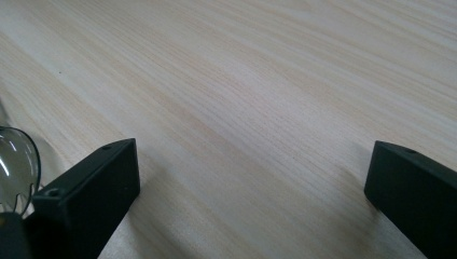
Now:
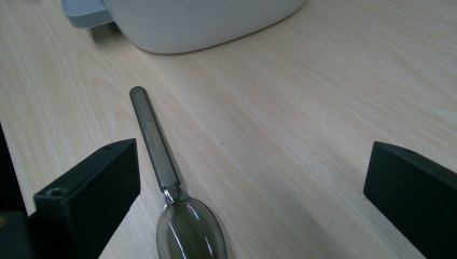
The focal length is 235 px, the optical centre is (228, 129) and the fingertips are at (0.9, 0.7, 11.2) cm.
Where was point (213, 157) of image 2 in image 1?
[48, 86]
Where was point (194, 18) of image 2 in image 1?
out of view
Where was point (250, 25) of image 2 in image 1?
out of view
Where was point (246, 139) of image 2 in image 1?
[89, 64]
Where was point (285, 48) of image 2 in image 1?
out of view
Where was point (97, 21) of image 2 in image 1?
out of view
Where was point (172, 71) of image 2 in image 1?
[5, 8]
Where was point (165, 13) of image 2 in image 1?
out of view
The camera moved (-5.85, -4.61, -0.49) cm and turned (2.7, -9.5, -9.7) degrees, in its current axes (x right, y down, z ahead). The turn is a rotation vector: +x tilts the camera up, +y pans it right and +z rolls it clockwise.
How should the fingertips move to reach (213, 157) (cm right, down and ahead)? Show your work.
Match in image 1: (48, 86)
Lens distortion: small
Corrected for the turn = (48, 86) rotated by (-2.7, 9.5, 9.7) degrees = (112, 78)
Disparity in x = 112 - 213 = -101 px
Pixels from centre = 112 - 228 = -116 px
Depth = (focal length * move right - pixels from centre * move ahead) / disparity = (235 * (-5.85) - (-116) * (-0.49)) / (-101) = (-1374.75 - 56.84) / (-101) = -1431.59 / (-101) = 14.2 cm
Right of the camera = (x - centre x) * depth / focal length = (213 - 228) * 14.2 / 235 = -0.9 cm
Down from the camera = (y - centre y) * depth / focal length = (157 - 129) * 14.2 / 235 = 1.7 cm
From the fingertips = (right, down, depth) - fingertips = (-0.9, 1.7, 14.2) - (0.9, 0.7, 11.2) = (-1.8, 1.0, 3.0) cm
Between the fingers? no
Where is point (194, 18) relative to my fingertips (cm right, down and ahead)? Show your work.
Match in image 1: out of view, so can't triangulate
Depth by eye ≈ 16.1 cm
Right of the camera = (x - centre x) * depth / focal length = (194 - 228) * 16.1 / 235 = -2.3 cm
Down from the camera = (y - centre y) * depth / focal length = (18 - 129) * 16.1 / 235 = -7.6 cm
From the fingertips = (right, down, depth) - fingertips = (-2.3, -7.6, 16.1) - (0.9, 0.7, 11.2) = (-3.2, -8.3, 4.9) cm
Between the fingers? no
